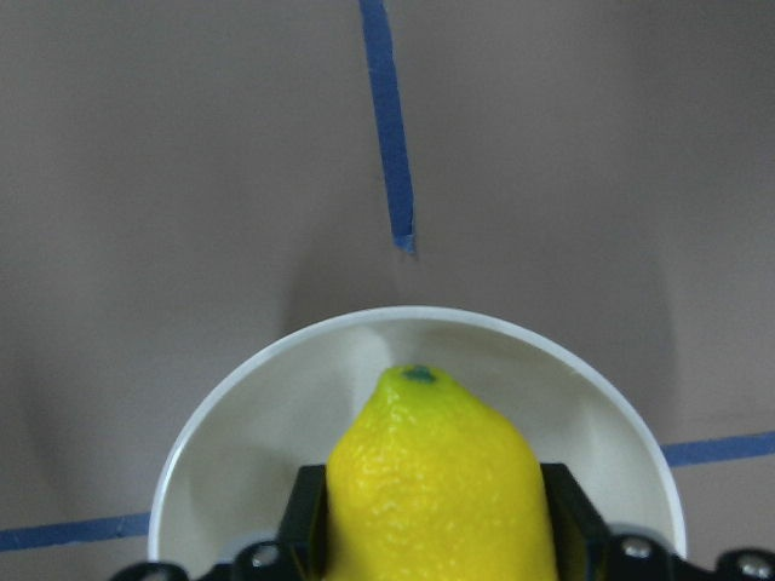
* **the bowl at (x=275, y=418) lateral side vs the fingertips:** Left
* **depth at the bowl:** 19 cm
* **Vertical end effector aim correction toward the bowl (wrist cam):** Up
